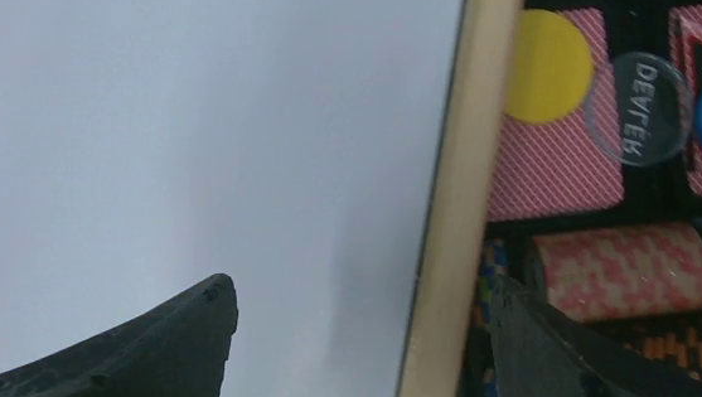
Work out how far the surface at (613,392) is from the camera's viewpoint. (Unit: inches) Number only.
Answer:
2.6
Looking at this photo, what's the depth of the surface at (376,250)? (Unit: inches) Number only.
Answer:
8.3
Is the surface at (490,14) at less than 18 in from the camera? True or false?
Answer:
True.
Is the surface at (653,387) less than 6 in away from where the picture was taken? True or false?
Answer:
True.
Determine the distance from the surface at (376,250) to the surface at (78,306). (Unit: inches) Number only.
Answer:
5.3
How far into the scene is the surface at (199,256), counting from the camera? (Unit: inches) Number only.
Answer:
8.9
